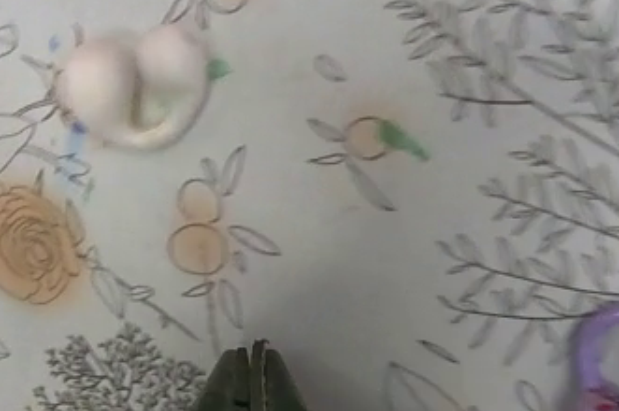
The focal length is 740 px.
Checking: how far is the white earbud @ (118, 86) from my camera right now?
~5.9in

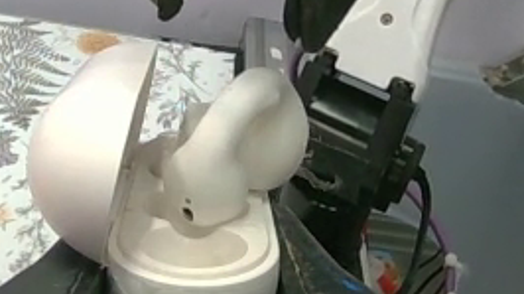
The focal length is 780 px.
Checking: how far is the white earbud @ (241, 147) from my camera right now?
~4.4in

